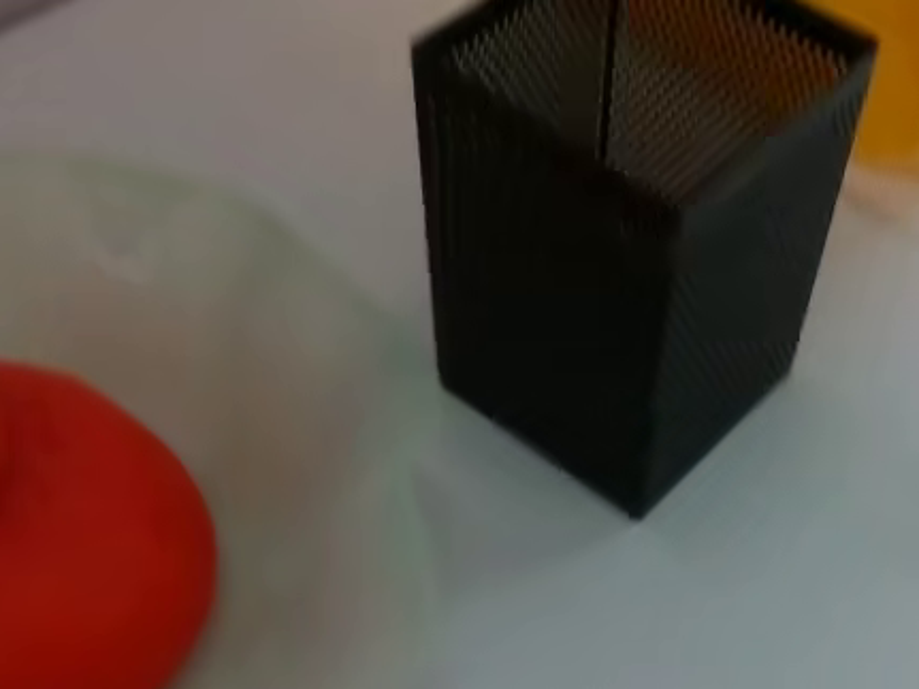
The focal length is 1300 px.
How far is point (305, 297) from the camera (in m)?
0.309
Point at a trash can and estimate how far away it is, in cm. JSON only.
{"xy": [593, 318], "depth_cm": 28.7}
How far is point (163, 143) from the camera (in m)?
0.401
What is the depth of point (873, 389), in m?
0.365
